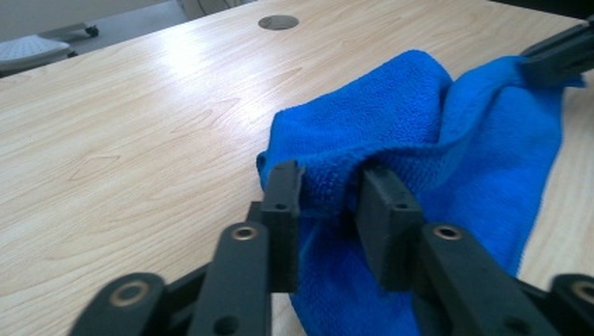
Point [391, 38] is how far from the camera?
Around 33.0 cm
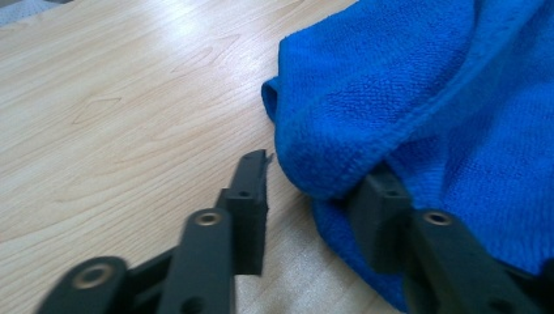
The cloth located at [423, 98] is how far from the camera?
Around 8.5 cm
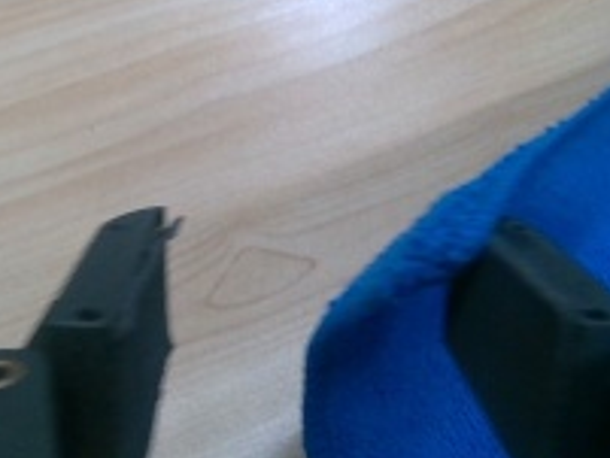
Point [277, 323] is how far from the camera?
Around 16.7 cm
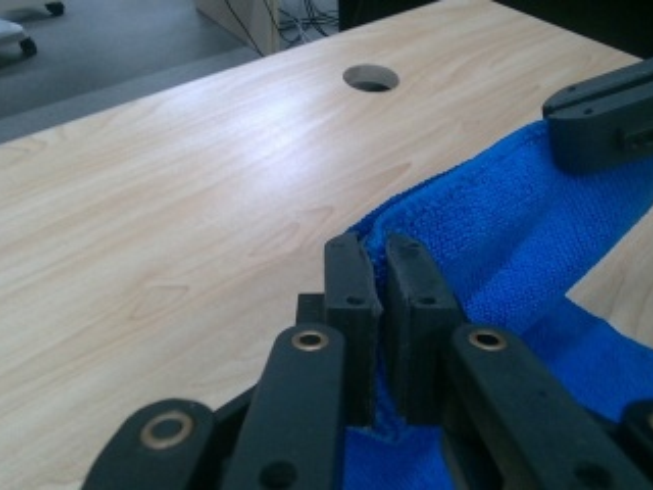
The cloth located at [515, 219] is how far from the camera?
Around 13.1 cm
